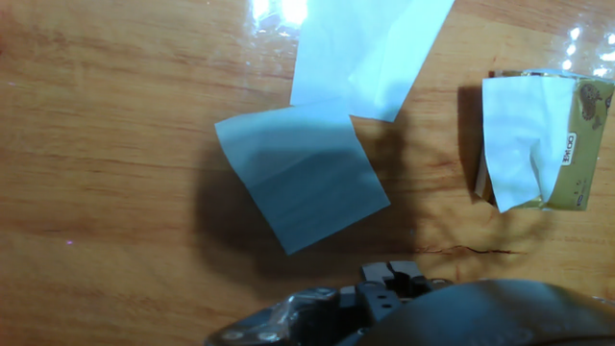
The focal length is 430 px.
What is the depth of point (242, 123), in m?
0.40
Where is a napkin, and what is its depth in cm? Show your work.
Position in the image: (291, 147)
Edges: (276, 110), (332, 234)
Span in the image = √((332 − 276)² + (234 − 110)²) = 136 px
Physical span ≈ 13.5 cm
Depth = focal length × physical span ÷ span in the image = 430 × 13.5 ÷ 136 = 42.7 cm
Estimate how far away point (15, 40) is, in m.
0.37
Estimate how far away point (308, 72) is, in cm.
39.4
